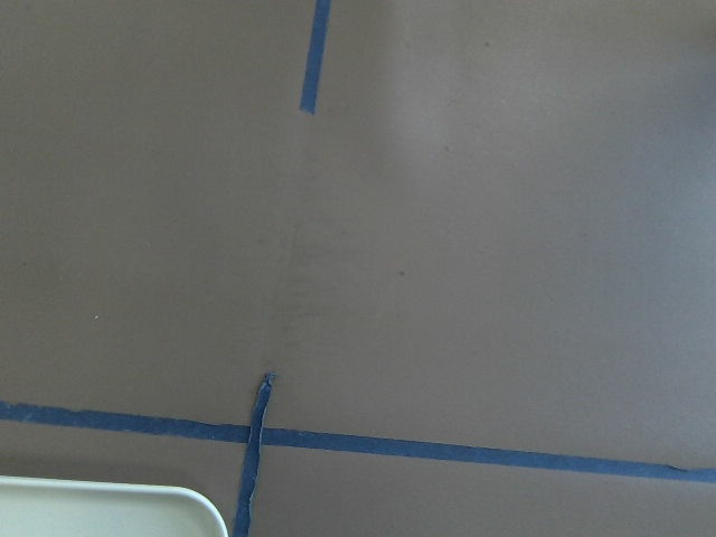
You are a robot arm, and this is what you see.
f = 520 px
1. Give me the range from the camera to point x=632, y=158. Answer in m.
approx. 0.391 meters
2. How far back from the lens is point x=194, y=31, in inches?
approx. 13.1 inches
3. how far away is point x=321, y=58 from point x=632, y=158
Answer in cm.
approx. 24.2 centimeters
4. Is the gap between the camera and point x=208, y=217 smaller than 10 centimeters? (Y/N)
N
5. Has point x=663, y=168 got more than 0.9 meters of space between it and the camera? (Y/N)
N
